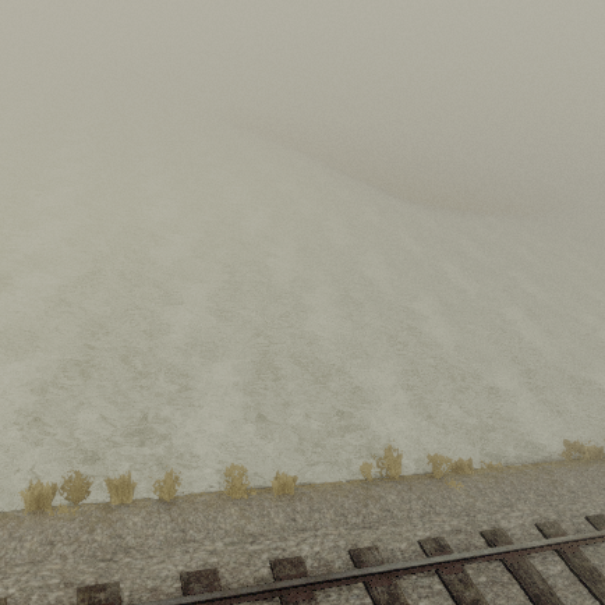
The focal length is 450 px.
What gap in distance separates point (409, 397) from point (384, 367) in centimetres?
153

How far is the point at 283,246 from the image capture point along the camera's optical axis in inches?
907

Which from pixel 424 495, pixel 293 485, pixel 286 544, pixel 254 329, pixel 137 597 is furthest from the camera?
pixel 254 329

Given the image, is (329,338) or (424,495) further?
(329,338)

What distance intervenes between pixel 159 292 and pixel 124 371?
191 inches

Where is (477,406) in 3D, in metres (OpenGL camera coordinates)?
(5.31, -3.27, -14.26)

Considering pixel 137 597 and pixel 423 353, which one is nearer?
pixel 137 597

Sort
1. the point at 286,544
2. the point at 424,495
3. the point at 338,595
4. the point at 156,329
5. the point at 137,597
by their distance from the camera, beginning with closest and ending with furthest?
the point at 137,597
the point at 338,595
the point at 286,544
the point at 424,495
the point at 156,329

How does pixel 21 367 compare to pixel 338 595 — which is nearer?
pixel 338 595

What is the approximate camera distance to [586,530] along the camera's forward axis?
9443mm

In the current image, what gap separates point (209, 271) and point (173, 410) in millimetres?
8709

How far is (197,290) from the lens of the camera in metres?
16.3

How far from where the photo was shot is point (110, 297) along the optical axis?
566 inches

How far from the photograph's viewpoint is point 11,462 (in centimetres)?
794

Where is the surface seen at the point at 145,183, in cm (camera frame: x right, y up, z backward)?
(-982, 731, -2742)
